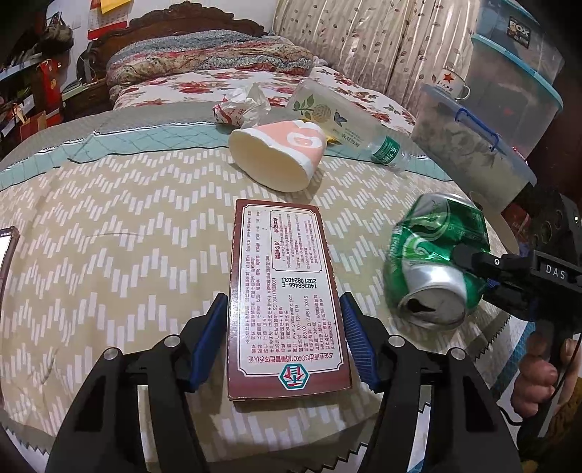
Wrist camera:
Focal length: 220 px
Input: Point (187, 115) vs point (249, 102): is the first one farther from the camera?
Output: yes
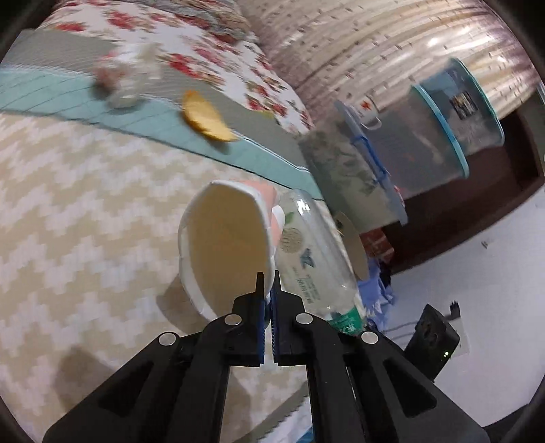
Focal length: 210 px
Input: Point (337, 214) vs point (132, 367): is the first one farther from the camera?
Output: yes
